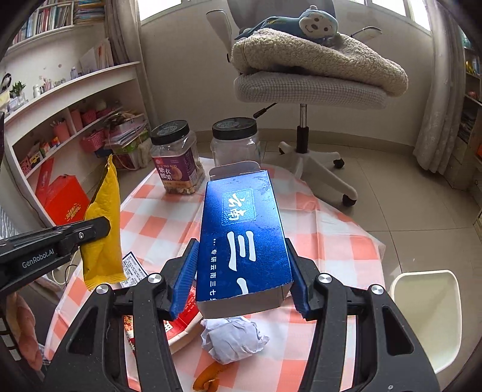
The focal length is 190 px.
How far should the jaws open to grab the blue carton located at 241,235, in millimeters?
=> Side to side, the width of the blue carton located at 241,235 is about 53 millimeters.
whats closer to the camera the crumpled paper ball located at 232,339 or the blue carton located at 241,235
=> The crumpled paper ball located at 232,339 and the blue carton located at 241,235 differ in depth, and the closer of them is the blue carton.
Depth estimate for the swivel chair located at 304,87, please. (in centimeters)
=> The range from the camera to the swivel chair located at 304,87 is 35.7 centimeters.
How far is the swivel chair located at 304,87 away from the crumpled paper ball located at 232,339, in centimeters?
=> The 3D distance between the swivel chair located at 304,87 and the crumpled paper ball located at 232,339 comes to 47.6 centimeters.
